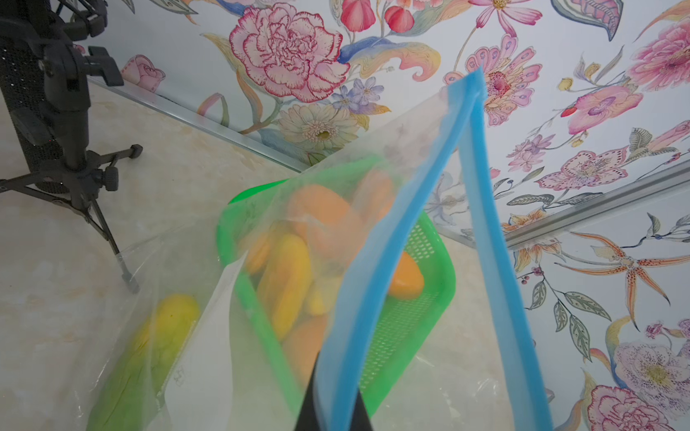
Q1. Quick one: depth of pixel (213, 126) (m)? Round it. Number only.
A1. 0.45

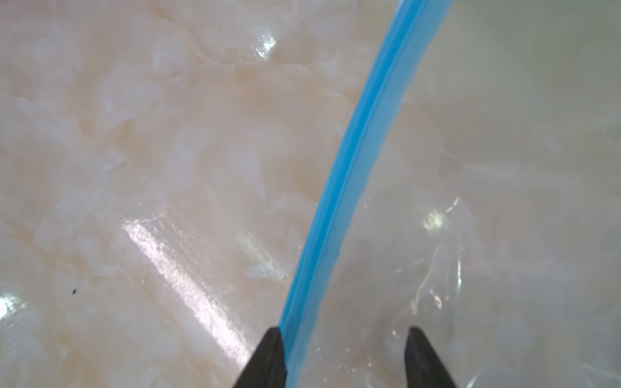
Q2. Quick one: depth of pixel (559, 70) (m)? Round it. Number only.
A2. 0.13

